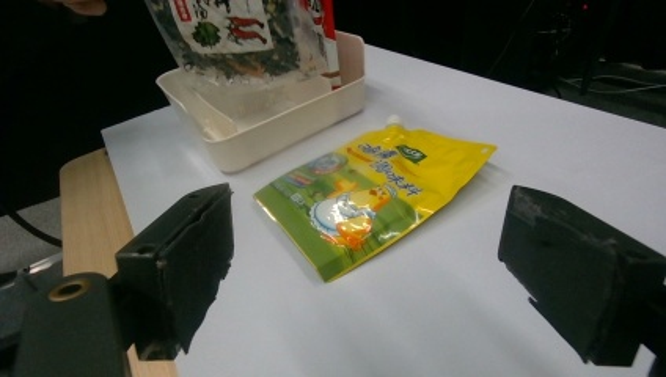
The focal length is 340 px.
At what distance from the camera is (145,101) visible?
1.228 m

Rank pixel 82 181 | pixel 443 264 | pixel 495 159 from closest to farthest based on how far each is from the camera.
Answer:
pixel 443 264
pixel 495 159
pixel 82 181

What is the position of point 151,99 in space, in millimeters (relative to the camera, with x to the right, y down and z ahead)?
(-656, -320, 1232)

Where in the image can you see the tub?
[267, 118]

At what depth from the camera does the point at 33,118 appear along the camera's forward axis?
1.095m

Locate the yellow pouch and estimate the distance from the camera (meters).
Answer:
(369, 195), 0.302 meters

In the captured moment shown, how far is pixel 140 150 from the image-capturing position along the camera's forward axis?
46.5cm

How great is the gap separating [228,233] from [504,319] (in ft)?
0.681

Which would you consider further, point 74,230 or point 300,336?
point 74,230

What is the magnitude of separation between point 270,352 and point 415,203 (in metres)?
0.164

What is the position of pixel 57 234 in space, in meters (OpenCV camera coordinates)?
(-1.082, 0.185, 1.332)

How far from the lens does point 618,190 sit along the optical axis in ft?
0.974

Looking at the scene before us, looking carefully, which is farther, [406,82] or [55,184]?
[55,184]

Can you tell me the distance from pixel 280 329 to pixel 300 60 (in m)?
0.281

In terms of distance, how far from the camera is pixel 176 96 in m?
0.428

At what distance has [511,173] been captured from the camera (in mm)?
333

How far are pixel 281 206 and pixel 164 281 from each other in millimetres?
250

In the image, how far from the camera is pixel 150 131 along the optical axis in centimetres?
50.5

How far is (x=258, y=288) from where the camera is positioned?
0.269 metres
